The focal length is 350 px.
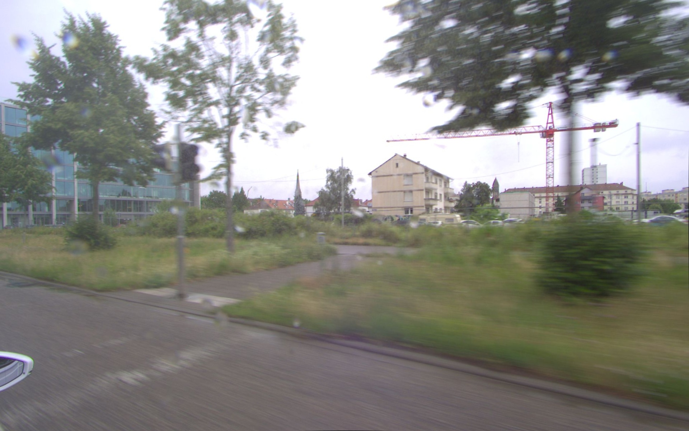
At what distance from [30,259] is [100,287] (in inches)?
277

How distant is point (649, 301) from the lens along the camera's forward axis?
20.6 feet

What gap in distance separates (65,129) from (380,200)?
2072 inches

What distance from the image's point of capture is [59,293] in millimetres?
7870

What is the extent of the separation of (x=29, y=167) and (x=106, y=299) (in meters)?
22.0

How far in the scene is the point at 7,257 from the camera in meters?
13.3

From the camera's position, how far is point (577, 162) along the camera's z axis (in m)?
6.92

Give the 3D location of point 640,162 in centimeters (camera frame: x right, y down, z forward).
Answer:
(2451, -478, 2928)

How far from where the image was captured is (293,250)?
543 inches

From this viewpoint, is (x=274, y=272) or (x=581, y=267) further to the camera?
(x=274, y=272)

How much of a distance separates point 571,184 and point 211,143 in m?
10.9

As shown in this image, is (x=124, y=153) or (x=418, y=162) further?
(x=418, y=162)

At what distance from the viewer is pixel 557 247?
683cm

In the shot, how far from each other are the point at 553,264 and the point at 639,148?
31310 mm

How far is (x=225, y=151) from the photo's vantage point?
12382mm

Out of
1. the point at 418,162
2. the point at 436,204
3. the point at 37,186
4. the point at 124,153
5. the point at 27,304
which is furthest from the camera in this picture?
the point at 418,162

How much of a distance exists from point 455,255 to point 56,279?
11.5 m

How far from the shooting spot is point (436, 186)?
2505 inches

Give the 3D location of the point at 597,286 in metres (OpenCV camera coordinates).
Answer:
(4.39, 1.08, 6.13)

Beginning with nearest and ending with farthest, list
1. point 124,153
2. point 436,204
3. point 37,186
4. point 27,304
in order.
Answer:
point 27,304
point 124,153
point 37,186
point 436,204

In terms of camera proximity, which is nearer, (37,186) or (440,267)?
(440,267)

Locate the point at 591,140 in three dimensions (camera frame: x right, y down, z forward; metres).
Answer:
(9.93, -3.17, 14.19)

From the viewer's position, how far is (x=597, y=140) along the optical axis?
47.3ft
